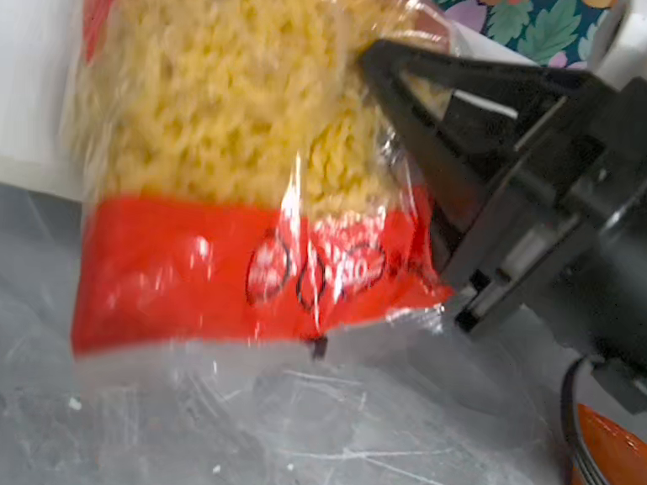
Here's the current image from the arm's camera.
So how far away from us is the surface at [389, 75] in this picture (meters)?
0.214 m

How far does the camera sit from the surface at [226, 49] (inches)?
7.4 in

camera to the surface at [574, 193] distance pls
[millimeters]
155 mm

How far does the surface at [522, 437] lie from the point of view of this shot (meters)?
0.378 m

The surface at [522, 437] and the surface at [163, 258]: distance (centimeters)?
30.5 cm

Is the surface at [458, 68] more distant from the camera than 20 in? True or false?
False

